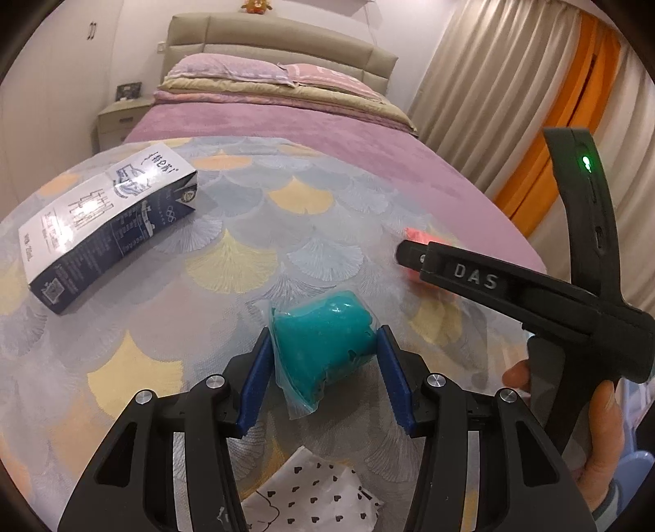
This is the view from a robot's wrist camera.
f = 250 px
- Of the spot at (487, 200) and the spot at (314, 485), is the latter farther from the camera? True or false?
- False
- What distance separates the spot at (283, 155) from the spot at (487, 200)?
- 127.3cm
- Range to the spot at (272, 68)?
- 108.3cm
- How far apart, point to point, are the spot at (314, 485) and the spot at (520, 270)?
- 12.7cm
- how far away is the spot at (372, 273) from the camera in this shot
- 18.3cm
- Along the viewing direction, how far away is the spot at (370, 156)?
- 91.5cm
